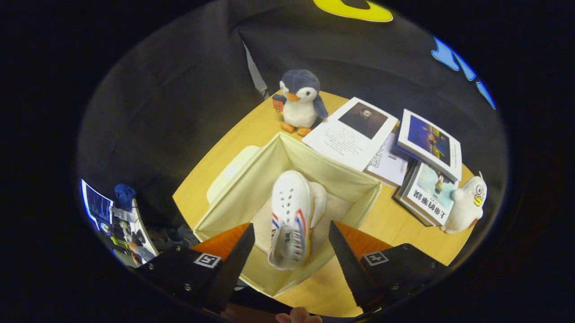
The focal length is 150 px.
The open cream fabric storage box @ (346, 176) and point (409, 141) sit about 236 millimeters from each other.
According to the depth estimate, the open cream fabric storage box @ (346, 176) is 229 millimeters from the camera.
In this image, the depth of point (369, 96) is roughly 514 millimeters.
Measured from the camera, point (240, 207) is 284 millimeters away.
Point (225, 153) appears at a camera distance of 544 millimeters.
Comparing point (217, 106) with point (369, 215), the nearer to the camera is point (369, 215).
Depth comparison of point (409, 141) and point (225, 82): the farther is point (225, 82).
